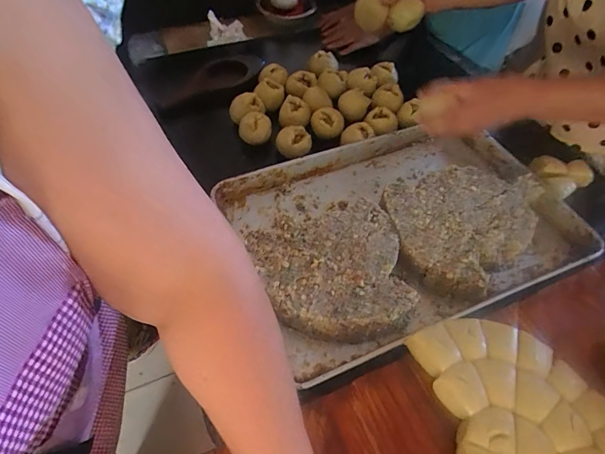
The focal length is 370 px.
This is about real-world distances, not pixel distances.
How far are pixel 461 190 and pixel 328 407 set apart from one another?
0.457 m

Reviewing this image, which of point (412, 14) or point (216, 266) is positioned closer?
point (216, 266)

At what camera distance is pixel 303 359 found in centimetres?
54.2

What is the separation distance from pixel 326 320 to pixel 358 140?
40.4cm

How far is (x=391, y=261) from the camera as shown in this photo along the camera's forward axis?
591 millimetres

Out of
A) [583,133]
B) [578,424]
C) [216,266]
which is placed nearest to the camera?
[216,266]

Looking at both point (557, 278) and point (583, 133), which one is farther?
point (583, 133)

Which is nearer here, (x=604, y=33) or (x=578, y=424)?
(x=578, y=424)

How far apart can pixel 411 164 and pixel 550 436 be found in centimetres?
53.7

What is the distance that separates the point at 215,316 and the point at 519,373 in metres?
0.407

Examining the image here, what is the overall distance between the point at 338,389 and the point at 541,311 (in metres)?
0.359

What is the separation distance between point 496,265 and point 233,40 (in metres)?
0.906

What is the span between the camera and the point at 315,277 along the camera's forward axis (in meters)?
0.567

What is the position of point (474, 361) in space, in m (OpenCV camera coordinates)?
(0.224, 0.175, 0.476)

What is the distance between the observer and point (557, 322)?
573 millimetres

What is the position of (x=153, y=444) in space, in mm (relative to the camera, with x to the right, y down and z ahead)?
(-448, 653, 1099)

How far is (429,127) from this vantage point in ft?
1.992

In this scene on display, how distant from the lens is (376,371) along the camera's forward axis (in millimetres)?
498

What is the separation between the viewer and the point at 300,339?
0.559 meters

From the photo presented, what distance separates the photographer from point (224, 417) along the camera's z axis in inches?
12.41

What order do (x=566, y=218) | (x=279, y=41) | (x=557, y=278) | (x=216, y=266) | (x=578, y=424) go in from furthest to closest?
(x=279, y=41) > (x=566, y=218) > (x=557, y=278) > (x=578, y=424) > (x=216, y=266)

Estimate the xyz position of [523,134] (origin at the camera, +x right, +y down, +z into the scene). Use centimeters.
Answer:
(53.3, -22.4, 88.3)

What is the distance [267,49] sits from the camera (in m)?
1.196
